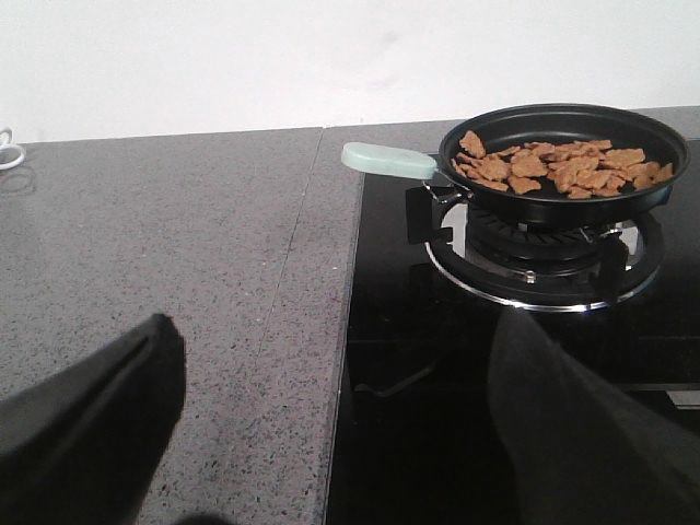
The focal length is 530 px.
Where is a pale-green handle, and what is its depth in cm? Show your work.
Pixel: (375, 159)
Edge pixels: (341, 154), (435, 167)
Size in pixels = sqrt((435 - 341)^2 + (167 - 154)^2) = 95 px
Actual size: about 6.3 cm
Depth = focal length * actual size / size in pixels = 530 * 6.3 / 95 = 35.1 cm
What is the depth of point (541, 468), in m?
0.092
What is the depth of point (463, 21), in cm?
61.0
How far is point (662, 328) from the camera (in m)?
0.348
